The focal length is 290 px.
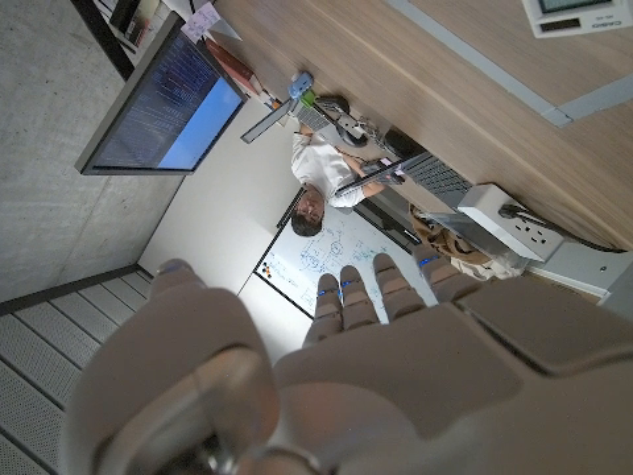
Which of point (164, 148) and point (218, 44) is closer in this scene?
point (164, 148)

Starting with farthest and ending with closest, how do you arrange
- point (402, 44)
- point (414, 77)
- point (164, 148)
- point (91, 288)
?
point (91, 288) > point (164, 148) > point (414, 77) > point (402, 44)

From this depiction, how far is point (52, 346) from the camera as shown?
1401 millimetres

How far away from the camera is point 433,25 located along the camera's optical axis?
0.943 feet

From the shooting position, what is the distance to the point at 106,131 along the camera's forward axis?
597mm

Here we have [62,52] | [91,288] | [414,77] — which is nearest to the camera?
[414,77]

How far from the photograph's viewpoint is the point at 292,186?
7.751 ft

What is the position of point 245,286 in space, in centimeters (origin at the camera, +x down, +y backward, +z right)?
(39.2, -244.4, -61.1)

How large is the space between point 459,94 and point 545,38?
0.122 meters

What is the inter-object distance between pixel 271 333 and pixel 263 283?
406 millimetres

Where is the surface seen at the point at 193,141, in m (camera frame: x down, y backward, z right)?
(-0.308, -1.014, -0.437)

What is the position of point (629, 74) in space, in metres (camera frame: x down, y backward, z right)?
(-0.098, -0.215, 0.205)

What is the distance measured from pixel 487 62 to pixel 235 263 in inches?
92.50

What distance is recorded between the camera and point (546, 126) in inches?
12.06

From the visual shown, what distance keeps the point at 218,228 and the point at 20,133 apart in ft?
4.713

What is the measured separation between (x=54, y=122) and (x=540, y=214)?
1659 mm

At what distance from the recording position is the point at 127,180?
1.797m

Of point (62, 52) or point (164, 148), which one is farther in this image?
point (62, 52)

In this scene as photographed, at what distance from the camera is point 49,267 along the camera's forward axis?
158.3 centimetres

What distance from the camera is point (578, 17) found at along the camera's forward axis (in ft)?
0.643

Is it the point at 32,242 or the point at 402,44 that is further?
the point at 32,242

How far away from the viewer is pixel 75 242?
1.670 meters

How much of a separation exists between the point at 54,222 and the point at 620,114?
2.011 meters
